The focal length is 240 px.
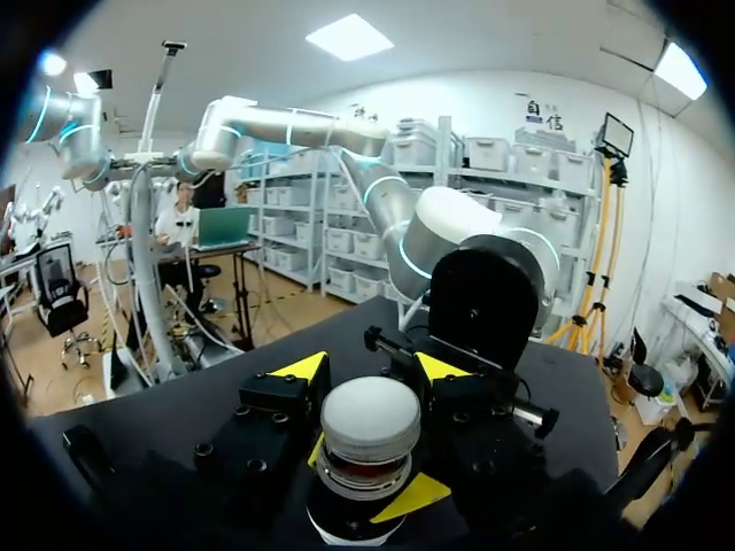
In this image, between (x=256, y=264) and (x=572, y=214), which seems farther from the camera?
(x=256, y=264)

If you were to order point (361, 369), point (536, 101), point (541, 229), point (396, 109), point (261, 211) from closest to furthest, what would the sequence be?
point (541, 229) < point (361, 369) < point (536, 101) < point (396, 109) < point (261, 211)

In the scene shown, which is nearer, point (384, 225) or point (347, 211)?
point (384, 225)

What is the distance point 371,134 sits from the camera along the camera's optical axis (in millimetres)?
520

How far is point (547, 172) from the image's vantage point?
4.020 feet

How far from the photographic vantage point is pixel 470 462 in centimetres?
4.5

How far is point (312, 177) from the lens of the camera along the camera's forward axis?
2.437m

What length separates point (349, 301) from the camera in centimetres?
243.5

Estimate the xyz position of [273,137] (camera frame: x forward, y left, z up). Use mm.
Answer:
(508, 250, 337)

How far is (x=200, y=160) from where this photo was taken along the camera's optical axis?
0.446m

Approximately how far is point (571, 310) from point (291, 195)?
3.015 metres

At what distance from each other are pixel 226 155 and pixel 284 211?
2.739 m

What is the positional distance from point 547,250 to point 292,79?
3534mm

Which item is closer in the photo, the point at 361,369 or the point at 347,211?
the point at 361,369

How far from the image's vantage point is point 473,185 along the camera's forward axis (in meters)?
1.779

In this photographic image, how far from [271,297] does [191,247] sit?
1.240 metres

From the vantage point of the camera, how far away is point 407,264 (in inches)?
13.07

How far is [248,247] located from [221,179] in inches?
134.49

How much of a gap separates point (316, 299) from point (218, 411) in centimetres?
221.3

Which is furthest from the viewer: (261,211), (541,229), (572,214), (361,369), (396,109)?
(261,211)

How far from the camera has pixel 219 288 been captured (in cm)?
235.5

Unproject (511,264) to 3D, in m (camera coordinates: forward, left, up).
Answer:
(0.104, -0.068, 0.003)

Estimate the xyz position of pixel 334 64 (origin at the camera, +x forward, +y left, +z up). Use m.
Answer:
(2.007, 0.436, 2.363)
